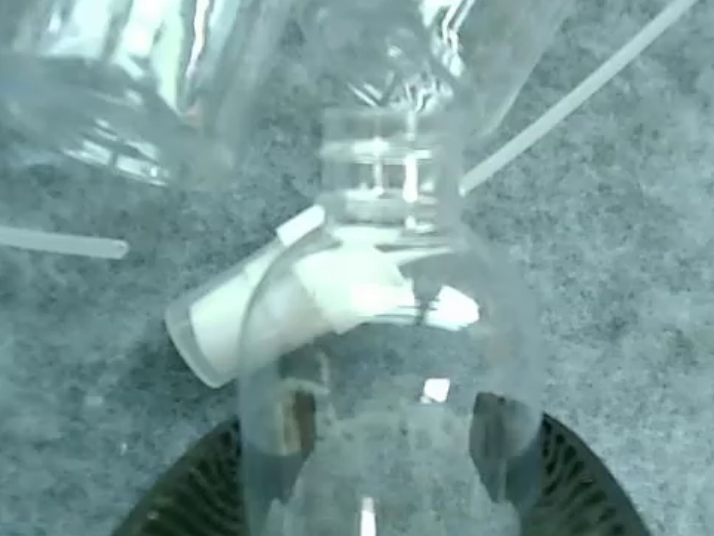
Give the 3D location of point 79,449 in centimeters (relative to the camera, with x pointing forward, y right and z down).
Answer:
(12.1, -4.8, 3.1)

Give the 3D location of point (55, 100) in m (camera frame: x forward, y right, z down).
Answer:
(0.128, -0.054, -0.030)

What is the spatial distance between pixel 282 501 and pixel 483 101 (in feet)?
0.27

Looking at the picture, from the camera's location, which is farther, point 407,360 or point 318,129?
point 318,129

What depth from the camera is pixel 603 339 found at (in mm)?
130

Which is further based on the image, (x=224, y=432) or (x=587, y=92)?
(x=587, y=92)

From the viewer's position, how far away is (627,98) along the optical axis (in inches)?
5.34

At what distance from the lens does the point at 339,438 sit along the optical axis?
10.8 centimetres

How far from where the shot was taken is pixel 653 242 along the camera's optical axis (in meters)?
0.13

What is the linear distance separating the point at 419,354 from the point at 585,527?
0.120 ft

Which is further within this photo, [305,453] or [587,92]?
[587,92]

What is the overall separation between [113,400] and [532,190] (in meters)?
0.09

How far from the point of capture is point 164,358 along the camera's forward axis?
0.406ft

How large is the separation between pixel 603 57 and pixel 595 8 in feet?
0.04

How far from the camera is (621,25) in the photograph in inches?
5.43

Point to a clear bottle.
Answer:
[379, 419]

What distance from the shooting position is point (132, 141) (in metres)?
0.13

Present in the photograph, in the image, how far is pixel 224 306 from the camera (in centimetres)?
10.9
